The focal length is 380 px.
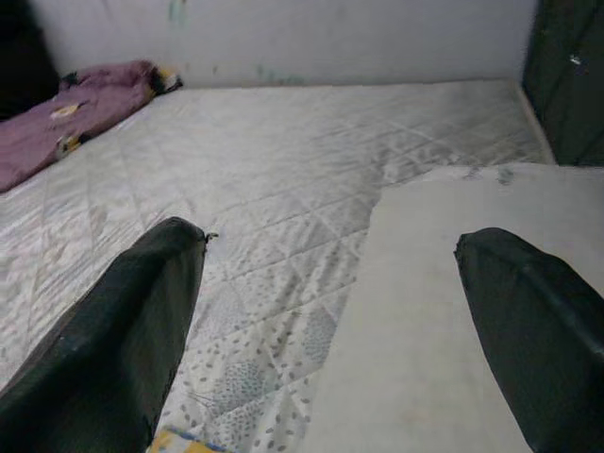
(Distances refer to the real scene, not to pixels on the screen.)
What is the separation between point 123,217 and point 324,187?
41.8 centimetres

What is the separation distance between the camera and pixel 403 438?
24.4 cm

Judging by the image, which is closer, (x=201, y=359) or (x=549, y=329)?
(x=549, y=329)

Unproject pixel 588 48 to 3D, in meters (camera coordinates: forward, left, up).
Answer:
(0.644, -0.479, 0.292)

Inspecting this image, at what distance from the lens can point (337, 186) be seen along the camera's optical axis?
78.3 centimetres

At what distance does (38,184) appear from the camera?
38.43 inches

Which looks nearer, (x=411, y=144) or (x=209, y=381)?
(x=209, y=381)

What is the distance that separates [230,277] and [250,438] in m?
0.250

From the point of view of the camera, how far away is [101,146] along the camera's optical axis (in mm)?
1135

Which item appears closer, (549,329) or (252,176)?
(549,329)

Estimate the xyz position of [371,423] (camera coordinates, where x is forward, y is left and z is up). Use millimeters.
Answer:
(266, -48, -139)

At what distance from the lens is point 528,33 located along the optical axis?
1055 millimetres

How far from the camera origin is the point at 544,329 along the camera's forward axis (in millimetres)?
68

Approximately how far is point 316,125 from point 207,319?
2.232 feet

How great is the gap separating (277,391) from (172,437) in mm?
121

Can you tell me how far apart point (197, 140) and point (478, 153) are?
72.2 cm

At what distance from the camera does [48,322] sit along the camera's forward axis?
572mm

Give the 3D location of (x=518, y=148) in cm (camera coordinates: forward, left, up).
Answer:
(81.5, -46.1, 15.9)

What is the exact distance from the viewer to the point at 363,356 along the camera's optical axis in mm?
324

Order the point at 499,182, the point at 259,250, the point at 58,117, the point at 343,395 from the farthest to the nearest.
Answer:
the point at 58,117 > the point at 259,250 > the point at 499,182 > the point at 343,395

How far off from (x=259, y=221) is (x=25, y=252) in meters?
0.454

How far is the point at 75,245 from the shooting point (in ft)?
2.397

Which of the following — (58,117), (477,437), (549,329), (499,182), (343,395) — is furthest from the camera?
(58,117)
